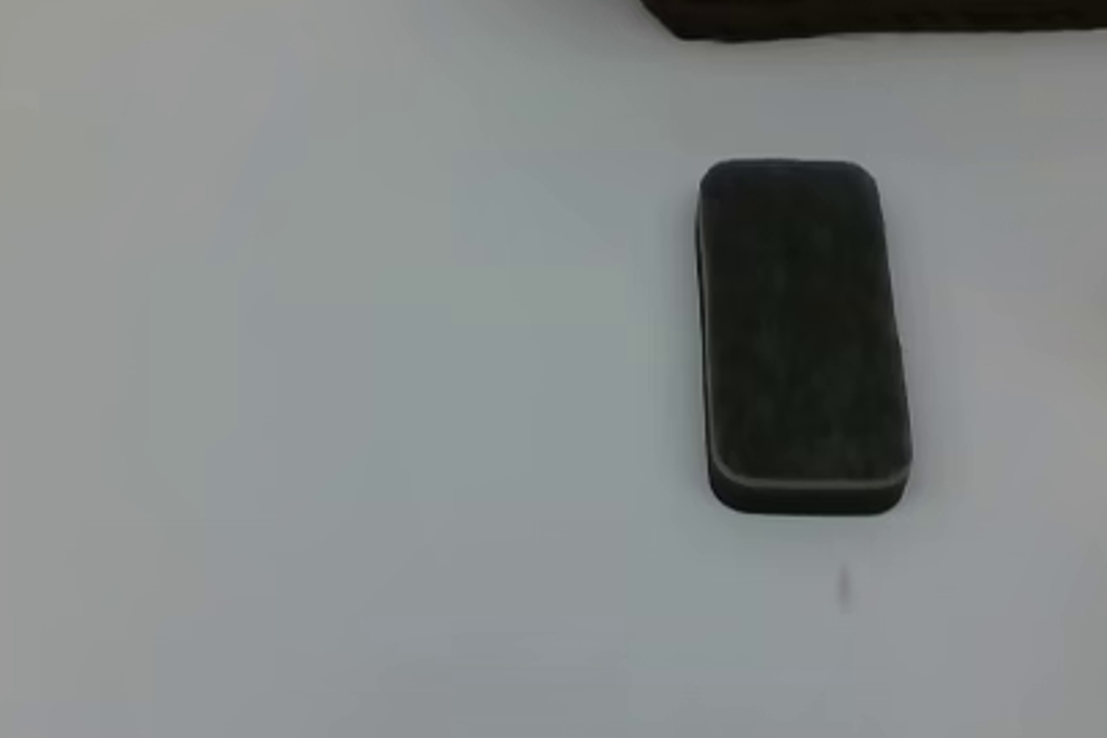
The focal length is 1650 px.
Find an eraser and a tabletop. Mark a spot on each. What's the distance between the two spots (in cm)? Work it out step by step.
Eraser: at (804, 332), depth: about 43.9 cm
Tabletop: at (263, 288), depth: about 47.2 cm
Gap across the image: about 14.8 cm
Depth gap = 47.2 - 43.9 = 3.3 cm
Straight-line distance = sqrt(gap across the image^2 + depth gap^2) = sqrt(14.8^2 + 3.3^2) = 15.2 cm
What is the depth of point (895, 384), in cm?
42.8
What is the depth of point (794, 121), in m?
0.503
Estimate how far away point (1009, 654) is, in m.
0.402
